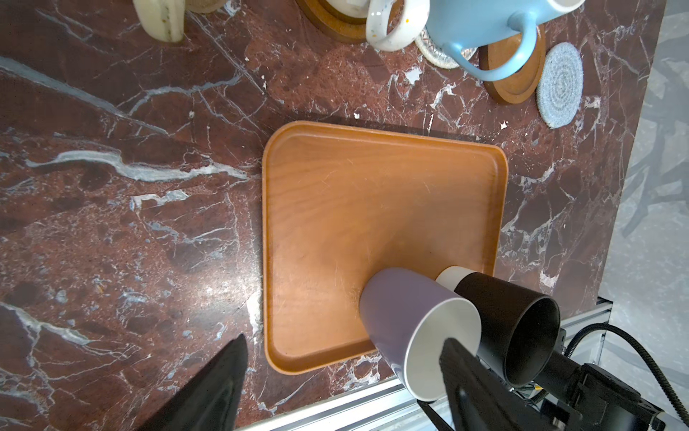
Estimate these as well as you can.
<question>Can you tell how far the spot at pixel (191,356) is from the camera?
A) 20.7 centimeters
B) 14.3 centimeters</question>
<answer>A)</answer>
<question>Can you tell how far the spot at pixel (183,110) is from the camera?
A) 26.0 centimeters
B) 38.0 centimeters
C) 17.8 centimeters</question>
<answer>C)</answer>
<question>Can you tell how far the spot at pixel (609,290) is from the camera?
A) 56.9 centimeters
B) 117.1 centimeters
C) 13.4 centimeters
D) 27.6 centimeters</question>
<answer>A)</answer>
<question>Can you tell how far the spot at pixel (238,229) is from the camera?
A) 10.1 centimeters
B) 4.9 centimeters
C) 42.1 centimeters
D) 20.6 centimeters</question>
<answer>D)</answer>
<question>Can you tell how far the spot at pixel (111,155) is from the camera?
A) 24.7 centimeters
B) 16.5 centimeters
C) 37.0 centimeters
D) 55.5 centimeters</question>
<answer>B)</answer>
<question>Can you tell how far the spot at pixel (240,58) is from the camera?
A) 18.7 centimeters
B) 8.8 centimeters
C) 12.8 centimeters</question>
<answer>A)</answer>
